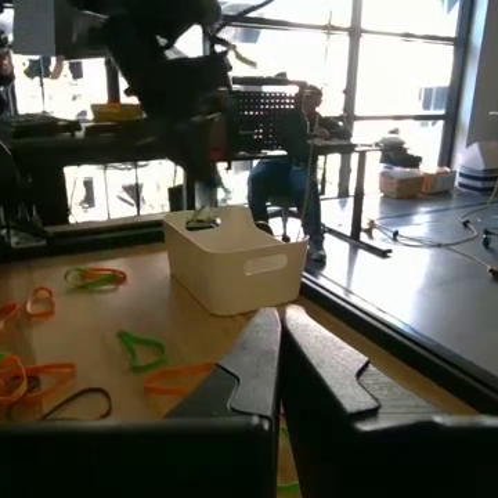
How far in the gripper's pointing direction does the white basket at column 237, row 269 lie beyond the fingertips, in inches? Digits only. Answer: 14.4
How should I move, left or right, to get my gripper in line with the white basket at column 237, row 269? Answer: left
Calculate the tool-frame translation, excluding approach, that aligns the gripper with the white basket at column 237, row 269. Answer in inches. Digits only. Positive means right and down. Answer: (-0.6, 5.5)
